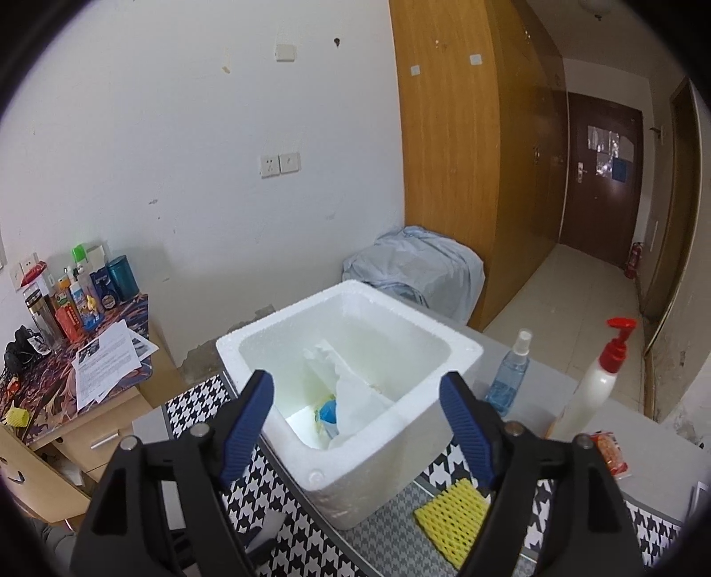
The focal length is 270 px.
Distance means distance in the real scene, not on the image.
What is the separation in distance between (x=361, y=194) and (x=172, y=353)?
118.2 centimetres

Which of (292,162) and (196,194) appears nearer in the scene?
(196,194)

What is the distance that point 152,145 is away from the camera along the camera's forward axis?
62.5 centimetres

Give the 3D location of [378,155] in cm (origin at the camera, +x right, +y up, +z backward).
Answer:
(11.8, 77.0, -128.0)

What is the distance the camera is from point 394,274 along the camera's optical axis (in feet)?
3.947

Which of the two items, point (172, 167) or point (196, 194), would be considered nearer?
point (172, 167)

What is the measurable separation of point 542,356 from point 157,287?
6.495 feet

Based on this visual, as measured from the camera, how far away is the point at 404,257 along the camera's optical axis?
52.09 inches

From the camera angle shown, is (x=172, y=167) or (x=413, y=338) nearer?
(x=413, y=338)

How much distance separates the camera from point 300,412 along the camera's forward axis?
13.10 inches

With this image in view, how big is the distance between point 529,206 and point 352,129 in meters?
1.238

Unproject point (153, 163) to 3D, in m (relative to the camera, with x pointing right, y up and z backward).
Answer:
(-0.704, 0.486, -0.660)

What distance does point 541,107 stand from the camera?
1.211 metres

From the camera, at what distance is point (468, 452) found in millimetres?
75

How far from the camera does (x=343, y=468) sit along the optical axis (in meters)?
0.133

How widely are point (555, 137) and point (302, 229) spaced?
240.1cm

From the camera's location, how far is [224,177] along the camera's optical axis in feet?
2.836

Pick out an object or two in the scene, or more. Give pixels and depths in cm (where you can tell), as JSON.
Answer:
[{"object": "cluttered desk", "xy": [67, 369]}, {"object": "white pump bottle", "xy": [596, 386]}, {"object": "foam box", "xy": [445, 426]}, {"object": "white plastic bag", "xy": [356, 395]}, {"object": "blue spray bottle", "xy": [509, 377], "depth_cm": 28.5}, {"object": "red snack packet", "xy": [609, 451]}]
